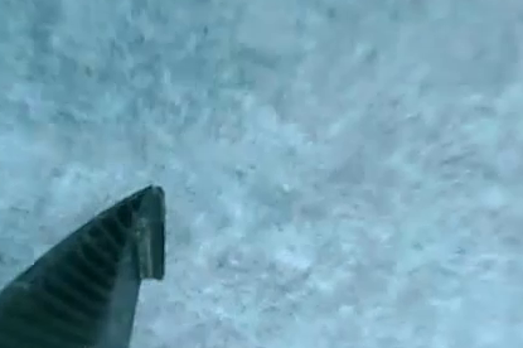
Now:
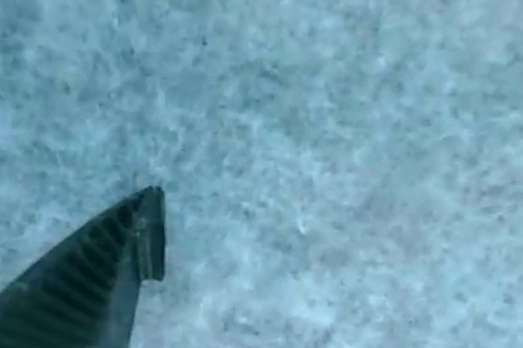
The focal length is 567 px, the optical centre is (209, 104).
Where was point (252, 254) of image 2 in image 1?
[243, 208]
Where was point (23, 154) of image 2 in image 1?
[51, 121]
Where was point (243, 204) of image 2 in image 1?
[236, 167]
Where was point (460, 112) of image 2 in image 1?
[426, 94]
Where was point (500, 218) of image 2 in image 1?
[458, 184]
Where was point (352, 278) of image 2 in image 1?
[327, 228]
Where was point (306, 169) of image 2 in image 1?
[291, 139]
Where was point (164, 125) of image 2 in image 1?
[170, 100]
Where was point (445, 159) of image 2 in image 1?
[410, 135]
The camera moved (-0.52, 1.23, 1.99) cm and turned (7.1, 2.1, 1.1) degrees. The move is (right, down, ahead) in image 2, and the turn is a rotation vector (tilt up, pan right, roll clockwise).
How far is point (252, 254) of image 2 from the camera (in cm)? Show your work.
Same point in image 1: (243, 208)
Lens distortion: small
Without the rotation = (243, 208) rotated by (-7.1, -2.1, -1.1) degrees = (226, 282)
Parallax in y = 282 - 254 = 28 px
Pixels from centre = 282 - 104 = 178 px
Depth = (focal length · move down - pixels from centre · move ahead) / parallax = (567 · 1.23 - 178 · 1.99) / 28 = (697.41 - 354.22) / 28 = 343.19 / 28 = 12.3 cm
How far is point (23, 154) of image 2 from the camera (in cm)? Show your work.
Same point in image 1: (51, 121)
Lens distortion: small
Without the rotation = (51, 121) rotated by (-7.1, -2.1, -1.1) degrees = (27, 196)
Parallax in y = 196 - 154 = 42 px
Pixels from centre = 196 - 104 = 92 px
Depth = (focal length · move down - pixels from centre · move ahead) / parallax = (567 · 1.23 - 92 · 1.99) / 42 = (697.41 - 183.08) / 42 = 514.33 / 42 = 12.2 cm
